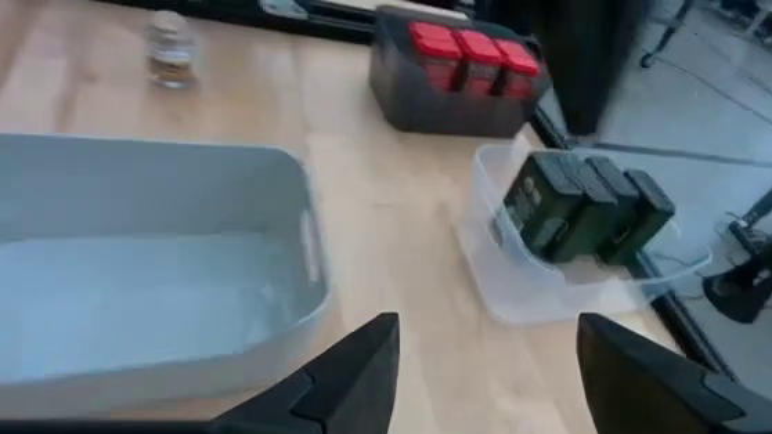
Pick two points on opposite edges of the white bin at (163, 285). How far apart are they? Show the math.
Physical span ≈ 15.2 cm
Opposite edges: (164, 143), (164, 398)
Span in pixels = 398 - 143 = 255 px
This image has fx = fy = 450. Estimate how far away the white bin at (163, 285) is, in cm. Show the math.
Distance from the camera = focal length × physical span / span in pixels = 450 × 15.2 / 255 = 26.8 cm
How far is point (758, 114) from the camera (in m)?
3.699
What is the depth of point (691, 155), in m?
2.836
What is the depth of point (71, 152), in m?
0.255
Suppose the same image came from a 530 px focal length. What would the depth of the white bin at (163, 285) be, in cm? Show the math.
Distance from the camera = focal length × physical span / span in pixels = 530 × 15.2 / 255 = 31.6 cm
